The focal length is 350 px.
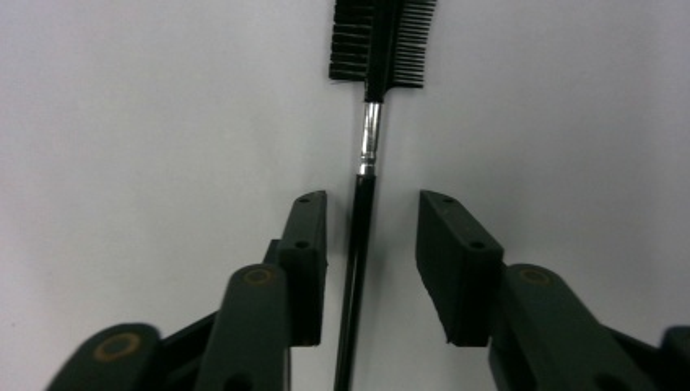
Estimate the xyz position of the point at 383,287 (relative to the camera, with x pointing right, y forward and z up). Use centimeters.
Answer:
(1.3, 12.3, -3.2)

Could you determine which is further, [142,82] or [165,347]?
[142,82]

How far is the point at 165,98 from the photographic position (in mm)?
104

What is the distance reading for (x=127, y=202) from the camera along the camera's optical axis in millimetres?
116

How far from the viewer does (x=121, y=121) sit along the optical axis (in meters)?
0.108

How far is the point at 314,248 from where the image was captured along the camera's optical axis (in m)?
0.072

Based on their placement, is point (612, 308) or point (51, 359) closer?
point (612, 308)

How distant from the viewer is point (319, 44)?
98 mm

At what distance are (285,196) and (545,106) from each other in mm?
82

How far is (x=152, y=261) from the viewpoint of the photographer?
122mm

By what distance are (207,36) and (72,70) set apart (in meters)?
0.044

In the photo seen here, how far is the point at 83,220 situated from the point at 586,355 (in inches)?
5.61

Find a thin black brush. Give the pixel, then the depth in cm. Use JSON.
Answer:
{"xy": [358, 245], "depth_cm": 10.4}

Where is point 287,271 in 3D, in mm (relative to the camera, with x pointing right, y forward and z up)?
(-12, 72, -15)

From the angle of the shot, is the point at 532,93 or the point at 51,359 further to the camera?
the point at 51,359

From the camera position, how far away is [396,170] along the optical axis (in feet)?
0.349

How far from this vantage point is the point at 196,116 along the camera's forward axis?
0.345ft

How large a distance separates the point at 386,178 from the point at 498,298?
1.87 inches
